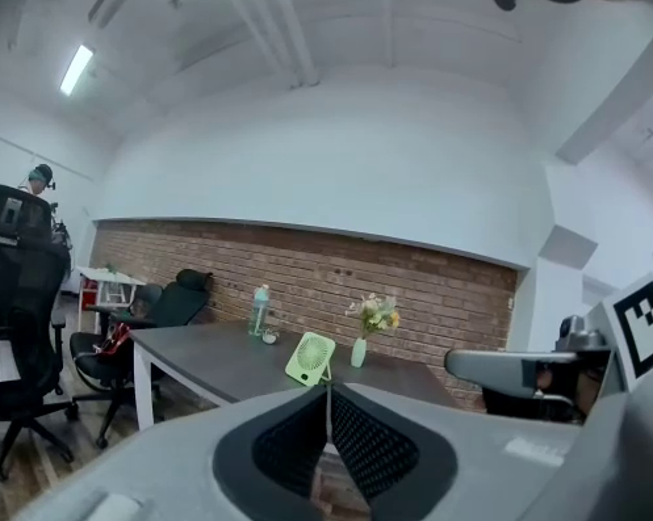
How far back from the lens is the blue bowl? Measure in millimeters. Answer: not in this picture
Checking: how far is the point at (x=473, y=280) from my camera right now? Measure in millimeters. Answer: 1041 millimeters
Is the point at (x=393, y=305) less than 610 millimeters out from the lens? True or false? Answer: false
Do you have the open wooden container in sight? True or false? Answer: false
